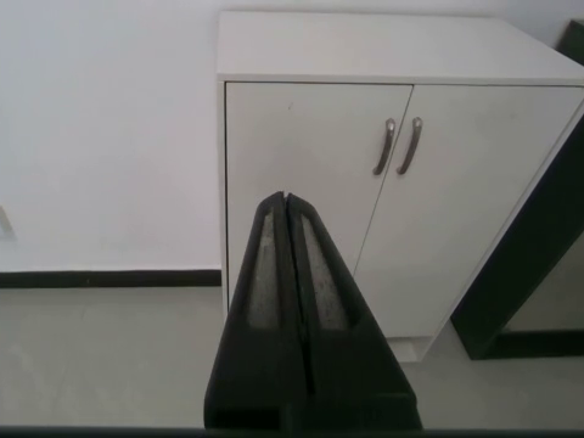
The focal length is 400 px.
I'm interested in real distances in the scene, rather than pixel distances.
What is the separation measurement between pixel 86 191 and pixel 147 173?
6.73 inches

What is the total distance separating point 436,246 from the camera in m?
0.821

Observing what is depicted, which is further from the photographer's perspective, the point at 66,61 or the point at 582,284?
the point at 582,284

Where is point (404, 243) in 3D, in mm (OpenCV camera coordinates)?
(217, 49, 802)

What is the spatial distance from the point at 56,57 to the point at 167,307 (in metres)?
0.744

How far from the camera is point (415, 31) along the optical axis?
2.331 feet

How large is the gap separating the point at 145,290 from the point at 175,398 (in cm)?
35.9

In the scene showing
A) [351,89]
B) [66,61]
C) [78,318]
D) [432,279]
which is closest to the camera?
[351,89]

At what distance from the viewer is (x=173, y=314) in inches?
46.42

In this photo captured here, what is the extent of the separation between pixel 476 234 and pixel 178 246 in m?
0.769

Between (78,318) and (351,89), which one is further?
(78,318)

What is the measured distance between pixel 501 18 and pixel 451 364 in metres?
0.902

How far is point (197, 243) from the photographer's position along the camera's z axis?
3.765 ft

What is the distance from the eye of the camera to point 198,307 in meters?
1.207

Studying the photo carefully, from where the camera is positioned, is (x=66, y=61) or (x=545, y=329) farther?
(x=545, y=329)

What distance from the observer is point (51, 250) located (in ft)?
3.560

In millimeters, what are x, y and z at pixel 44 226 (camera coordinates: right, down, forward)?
(-677, 22, 1026)

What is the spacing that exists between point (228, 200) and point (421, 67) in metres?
0.344

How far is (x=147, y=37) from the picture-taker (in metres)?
0.750

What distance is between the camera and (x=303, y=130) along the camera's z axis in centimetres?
58.5

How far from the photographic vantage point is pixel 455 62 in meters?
0.609

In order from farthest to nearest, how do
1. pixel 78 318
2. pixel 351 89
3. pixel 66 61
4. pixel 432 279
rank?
pixel 78 318 > pixel 432 279 > pixel 66 61 > pixel 351 89

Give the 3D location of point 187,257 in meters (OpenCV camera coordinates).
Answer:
(-0.316, 0.116, 1.183)
